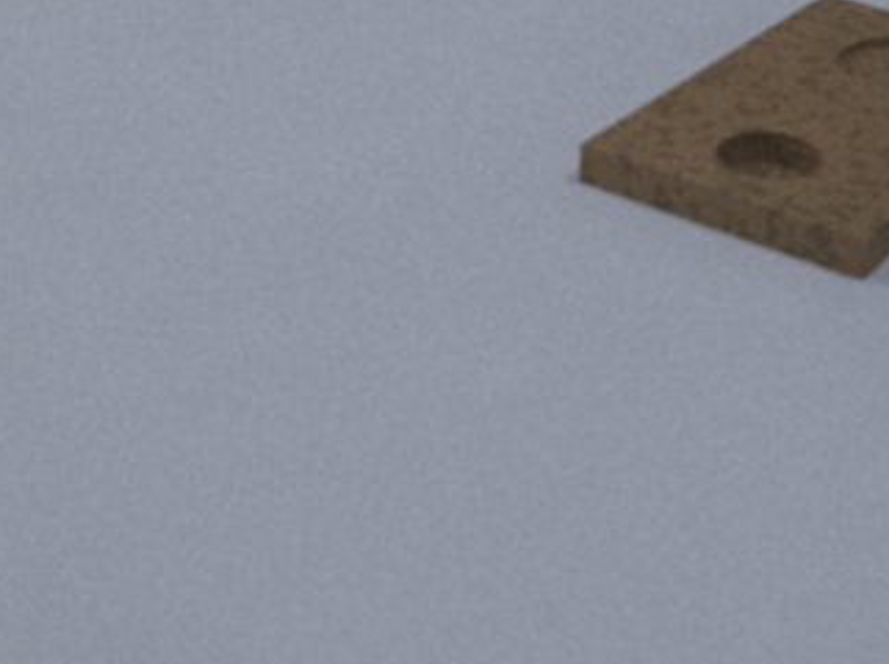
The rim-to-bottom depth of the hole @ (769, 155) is 0.008m.
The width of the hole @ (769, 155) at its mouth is 0.025m.
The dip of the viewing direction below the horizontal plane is 33 deg.
